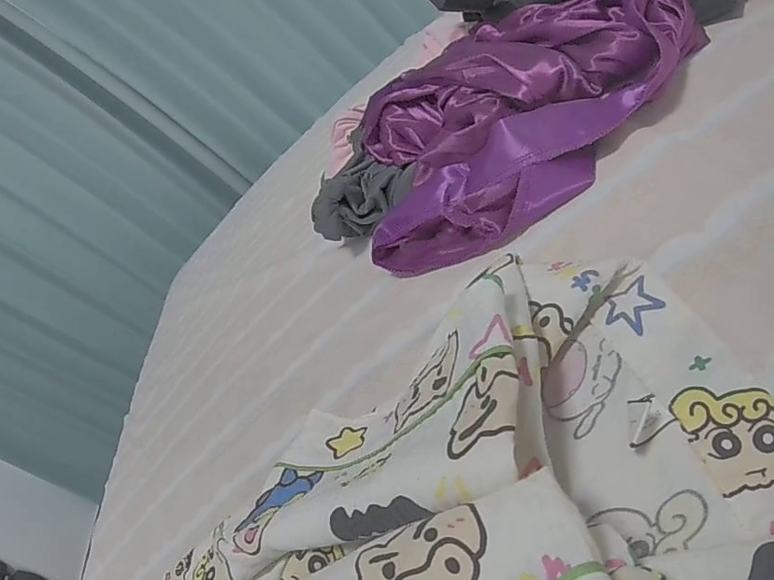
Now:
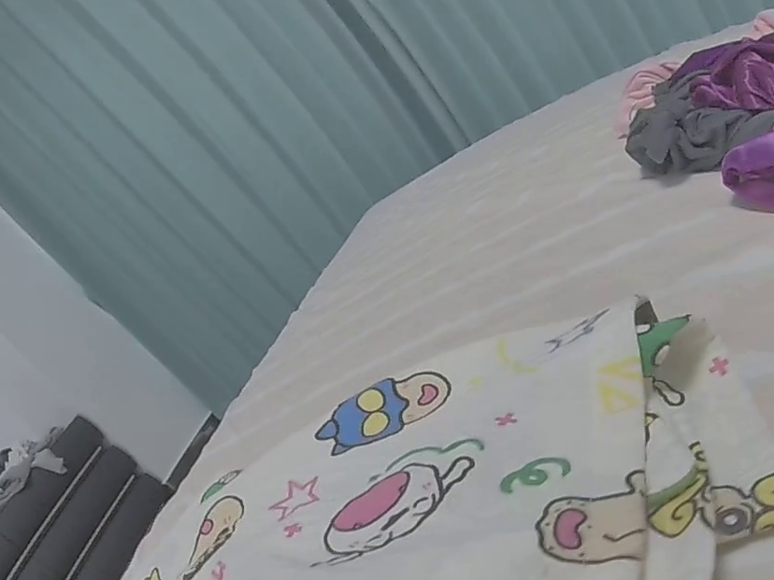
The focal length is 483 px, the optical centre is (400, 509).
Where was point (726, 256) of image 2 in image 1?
[376, 341]
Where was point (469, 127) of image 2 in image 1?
[245, 168]
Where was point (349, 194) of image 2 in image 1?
[156, 263]
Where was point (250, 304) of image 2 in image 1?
[99, 392]
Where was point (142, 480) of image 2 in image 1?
out of view
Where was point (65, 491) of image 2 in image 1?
out of view
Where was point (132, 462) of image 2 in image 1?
out of view
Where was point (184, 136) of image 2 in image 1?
out of view
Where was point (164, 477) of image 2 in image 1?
out of view
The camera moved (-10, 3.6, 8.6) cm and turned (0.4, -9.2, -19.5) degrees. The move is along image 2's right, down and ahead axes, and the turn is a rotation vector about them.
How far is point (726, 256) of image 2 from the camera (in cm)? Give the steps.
In image 1: (376, 341)
Lens distortion: too large to triangulate
Depth ≈ 20.0 cm
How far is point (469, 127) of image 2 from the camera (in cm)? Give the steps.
In image 1: (245, 168)
Lens distortion: too large to triangulate
Depth ≈ 120.9 cm
